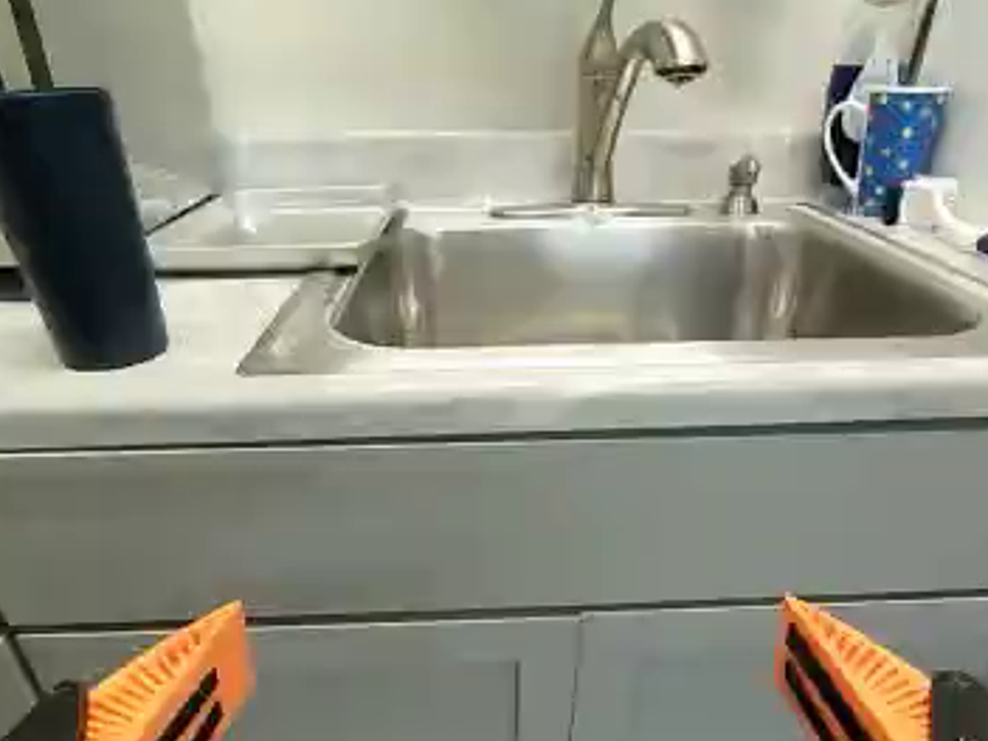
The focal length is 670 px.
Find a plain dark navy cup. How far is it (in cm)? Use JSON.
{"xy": [74, 243], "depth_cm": 41.9}
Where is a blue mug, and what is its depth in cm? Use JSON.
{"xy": [902, 156], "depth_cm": 79.5}
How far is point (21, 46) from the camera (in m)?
0.487
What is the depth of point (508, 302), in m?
0.876
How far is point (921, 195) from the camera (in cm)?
77.9
